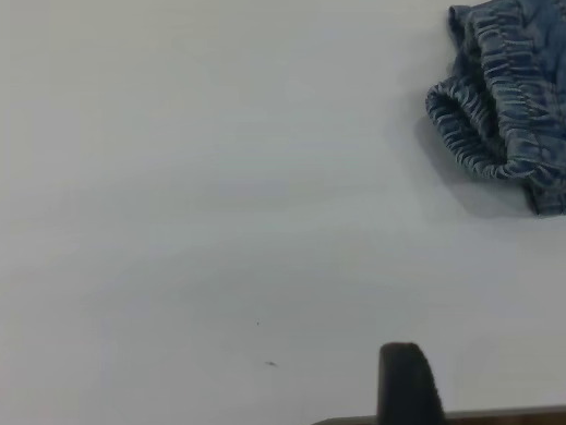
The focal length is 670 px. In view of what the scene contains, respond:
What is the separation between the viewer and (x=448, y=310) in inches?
14.76

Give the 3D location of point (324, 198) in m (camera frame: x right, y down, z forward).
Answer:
(0.026, -0.009, 0.422)

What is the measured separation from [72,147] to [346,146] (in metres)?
0.184

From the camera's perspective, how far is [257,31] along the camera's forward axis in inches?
20.21

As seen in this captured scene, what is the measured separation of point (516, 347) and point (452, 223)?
0.275 feet

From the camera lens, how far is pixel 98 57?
1.665 feet

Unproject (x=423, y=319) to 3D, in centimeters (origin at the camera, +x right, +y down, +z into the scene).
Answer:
(7.9, 6.0, 37.2)

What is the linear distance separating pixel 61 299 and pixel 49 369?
0.142 ft

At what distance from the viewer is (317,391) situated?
35.2cm

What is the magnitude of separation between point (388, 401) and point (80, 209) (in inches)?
14.08

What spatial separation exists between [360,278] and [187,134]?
0.522 ft

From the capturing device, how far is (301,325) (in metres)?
0.373

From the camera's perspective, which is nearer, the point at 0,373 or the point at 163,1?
the point at 0,373

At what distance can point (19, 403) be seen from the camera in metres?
0.357

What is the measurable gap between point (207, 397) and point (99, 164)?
0.593 ft

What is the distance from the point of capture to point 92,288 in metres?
0.395

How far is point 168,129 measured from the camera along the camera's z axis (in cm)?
46.2

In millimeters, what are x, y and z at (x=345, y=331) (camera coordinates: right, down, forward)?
(35, 67, 370)

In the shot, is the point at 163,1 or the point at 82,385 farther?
the point at 163,1

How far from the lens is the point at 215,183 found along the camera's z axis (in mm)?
433
